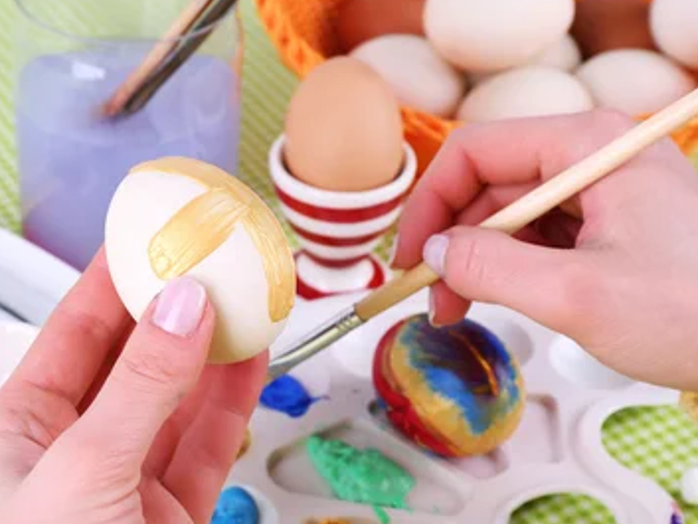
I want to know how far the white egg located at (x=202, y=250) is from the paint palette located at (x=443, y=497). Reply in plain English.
Just about 14.7 cm.
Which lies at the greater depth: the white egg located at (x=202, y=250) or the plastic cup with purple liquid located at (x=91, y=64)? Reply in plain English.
The plastic cup with purple liquid is further away.
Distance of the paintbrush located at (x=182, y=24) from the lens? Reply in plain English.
Close to 62.0 cm.
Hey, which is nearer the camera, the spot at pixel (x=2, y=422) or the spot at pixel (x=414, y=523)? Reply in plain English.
Closer: the spot at pixel (x=2, y=422)
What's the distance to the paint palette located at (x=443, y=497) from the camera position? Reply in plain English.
I'd estimate 58.1 cm.
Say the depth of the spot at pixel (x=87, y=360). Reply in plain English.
51.4 cm.
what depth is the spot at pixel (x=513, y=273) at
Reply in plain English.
The depth is 50.3 cm.
